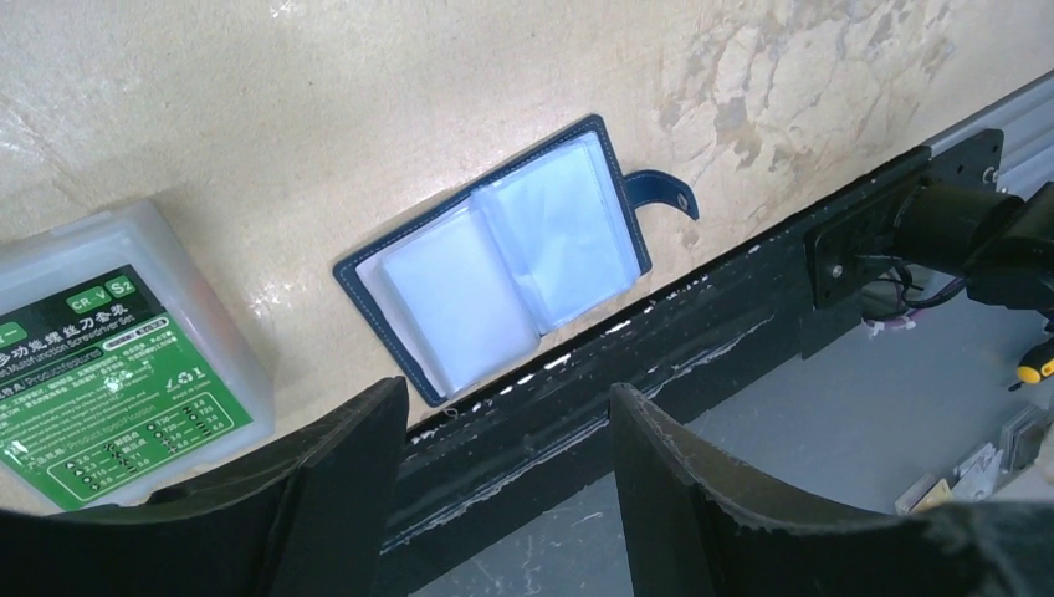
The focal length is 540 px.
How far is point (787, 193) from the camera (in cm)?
36.3
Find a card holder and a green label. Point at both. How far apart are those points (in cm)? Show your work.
Card holder: pixel (525, 249), depth: about 28.6 cm
Green label: pixel (118, 401), depth: about 20.0 cm
Gap across the image: about 16.6 cm
Depth gap = 28.6 - 20.0 = 8.6 cm
Straight-line distance = sqrt(gap across the image^2 + depth gap^2) = sqrt(16.6^2 + 8.6^2) = 18.7 cm
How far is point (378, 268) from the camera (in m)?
0.25
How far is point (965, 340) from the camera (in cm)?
54.1
